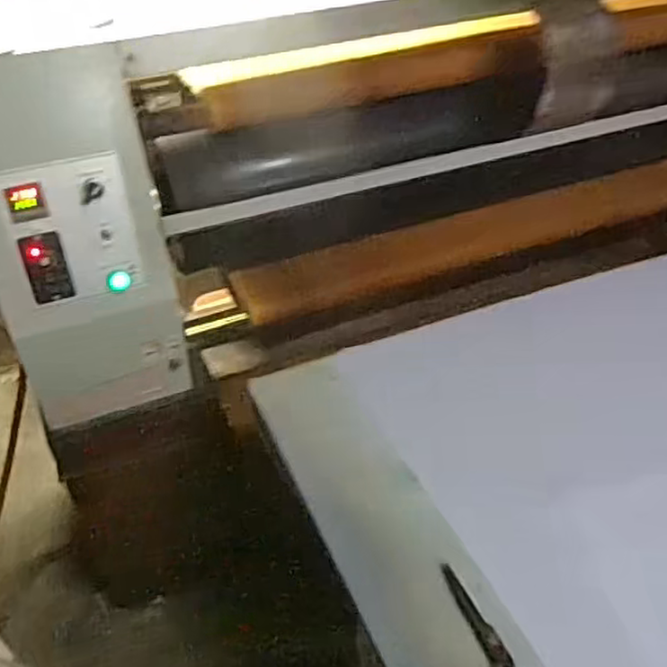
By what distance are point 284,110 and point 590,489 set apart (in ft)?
2.579

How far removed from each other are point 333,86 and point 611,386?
700 millimetres

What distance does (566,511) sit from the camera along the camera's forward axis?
33.86 inches

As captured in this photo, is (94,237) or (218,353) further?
(218,353)

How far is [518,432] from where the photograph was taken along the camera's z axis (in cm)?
90.7

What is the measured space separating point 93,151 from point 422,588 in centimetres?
72.9

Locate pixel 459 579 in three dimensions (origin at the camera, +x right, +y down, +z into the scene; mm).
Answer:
(152, 300, 795)

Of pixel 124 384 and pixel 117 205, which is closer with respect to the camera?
pixel 117 205

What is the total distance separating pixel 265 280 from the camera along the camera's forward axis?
130.2cm

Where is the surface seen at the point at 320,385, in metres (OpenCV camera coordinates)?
(-0.022, 0.081, 0.997)

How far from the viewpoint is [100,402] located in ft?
3.561

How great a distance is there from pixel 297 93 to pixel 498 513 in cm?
77.2

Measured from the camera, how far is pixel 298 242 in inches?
50.87

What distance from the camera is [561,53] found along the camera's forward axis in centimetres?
122.9

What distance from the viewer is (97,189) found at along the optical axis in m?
0.925

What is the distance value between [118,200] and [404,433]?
54.6 centimetres

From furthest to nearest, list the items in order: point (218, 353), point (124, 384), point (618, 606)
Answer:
point (218, 353), point (124, 384), point (618, 606)

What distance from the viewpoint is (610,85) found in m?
1.230

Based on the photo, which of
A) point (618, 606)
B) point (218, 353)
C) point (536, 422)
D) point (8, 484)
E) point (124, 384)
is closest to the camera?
point (618, 606)

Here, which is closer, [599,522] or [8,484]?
[599,522]

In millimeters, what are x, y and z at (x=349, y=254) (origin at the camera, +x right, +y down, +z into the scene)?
(28, -153, 1314)

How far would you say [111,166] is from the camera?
929 millimetres

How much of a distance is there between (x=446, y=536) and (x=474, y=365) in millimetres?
245
